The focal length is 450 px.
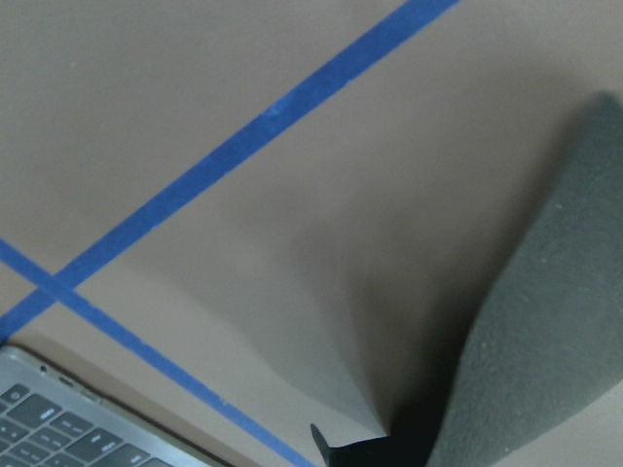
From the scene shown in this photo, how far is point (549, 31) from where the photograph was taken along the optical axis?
0.145 meters

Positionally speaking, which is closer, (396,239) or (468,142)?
(468,142)

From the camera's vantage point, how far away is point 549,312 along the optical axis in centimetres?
19.9

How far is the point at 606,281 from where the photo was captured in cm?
19.4

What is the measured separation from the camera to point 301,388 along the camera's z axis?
0.236 meters

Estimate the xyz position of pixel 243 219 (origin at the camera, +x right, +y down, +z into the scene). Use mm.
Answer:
(-27, -5, 178)

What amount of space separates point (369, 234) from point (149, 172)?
0.089 m

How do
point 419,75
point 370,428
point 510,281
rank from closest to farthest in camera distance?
1. point 419,75
2. point 510,281
3. point 370,428

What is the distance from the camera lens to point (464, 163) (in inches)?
6.69

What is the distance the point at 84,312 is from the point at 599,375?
0.244m

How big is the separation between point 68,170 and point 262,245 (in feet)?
0.251

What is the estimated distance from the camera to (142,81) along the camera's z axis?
0.146m

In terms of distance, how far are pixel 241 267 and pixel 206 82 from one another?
77 millimetres

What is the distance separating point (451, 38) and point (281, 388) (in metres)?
0.181

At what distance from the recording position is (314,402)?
0.243m

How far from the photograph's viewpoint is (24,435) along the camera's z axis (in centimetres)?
23.4

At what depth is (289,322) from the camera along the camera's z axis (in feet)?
0.689

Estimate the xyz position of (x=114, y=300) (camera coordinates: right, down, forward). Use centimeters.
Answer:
(-8.6, 3.0, 19.6)

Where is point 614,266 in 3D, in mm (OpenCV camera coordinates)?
(129, 15, 191)

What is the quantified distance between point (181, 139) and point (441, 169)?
0.316 ft

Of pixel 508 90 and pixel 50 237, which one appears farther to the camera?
pixel 50 237

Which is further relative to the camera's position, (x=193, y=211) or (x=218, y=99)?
(x=193, y=211)

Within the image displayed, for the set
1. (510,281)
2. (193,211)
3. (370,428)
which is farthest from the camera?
(370,428)
